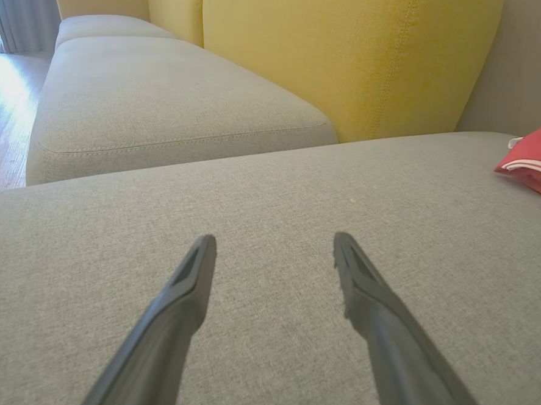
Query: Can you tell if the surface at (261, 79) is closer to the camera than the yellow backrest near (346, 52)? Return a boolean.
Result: False
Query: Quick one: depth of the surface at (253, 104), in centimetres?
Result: Close to 59.1 cm.
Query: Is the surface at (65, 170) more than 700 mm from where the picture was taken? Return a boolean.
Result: False
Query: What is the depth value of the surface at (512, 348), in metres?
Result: Estimated at 0.156 m.
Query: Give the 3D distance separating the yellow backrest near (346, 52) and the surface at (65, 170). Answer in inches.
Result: 22.2 in or so.
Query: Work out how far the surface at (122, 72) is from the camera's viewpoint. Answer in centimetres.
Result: The depth is 69.5 cm.
